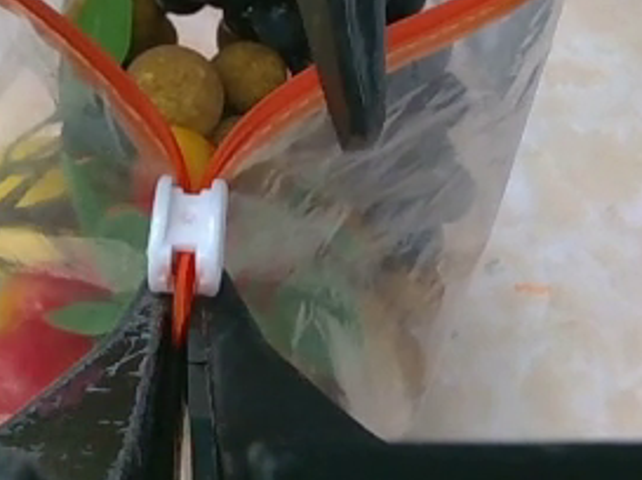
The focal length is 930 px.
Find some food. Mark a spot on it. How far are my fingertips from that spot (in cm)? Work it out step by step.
Where the fingertips would meet: at (190, 283), depth ≈ 14.9 cm
Food: at (179, 81), depth ≈ 23.2 cm
Forward = object depth − fingertip depth = 23.2 − 14.9 = 8.3 cm
Right of the fingertips ≈ -0.5 cm
Down from the fingertips ≈ -3.9 cm
Straight-line distance = √(forward² + right² + down²) = √(8.3² + (-0.5)² + (-3.9)²) = 9.2 cm
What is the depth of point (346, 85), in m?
0.116
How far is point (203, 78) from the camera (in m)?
0.234
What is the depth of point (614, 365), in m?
0.364
